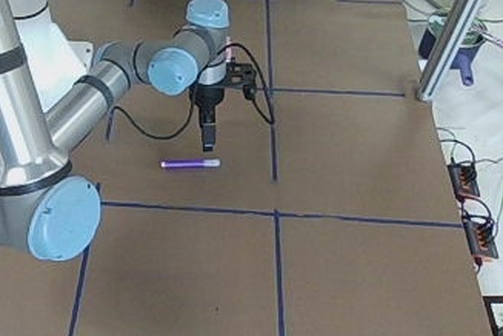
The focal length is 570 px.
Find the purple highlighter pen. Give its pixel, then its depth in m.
(214, 162), 1.315 m
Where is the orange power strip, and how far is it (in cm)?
(465, 179), 137.9 cm
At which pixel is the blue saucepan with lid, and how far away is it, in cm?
(477, 33), 163.1 cm
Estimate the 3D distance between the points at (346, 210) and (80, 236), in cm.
69.2
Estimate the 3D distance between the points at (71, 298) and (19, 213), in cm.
40.7
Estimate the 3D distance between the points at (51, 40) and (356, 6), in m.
0.900
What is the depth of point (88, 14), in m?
1.641
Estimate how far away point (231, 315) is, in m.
1.100
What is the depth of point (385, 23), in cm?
163.0
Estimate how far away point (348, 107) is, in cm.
143.1
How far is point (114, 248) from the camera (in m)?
1.189
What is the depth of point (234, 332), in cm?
107.9
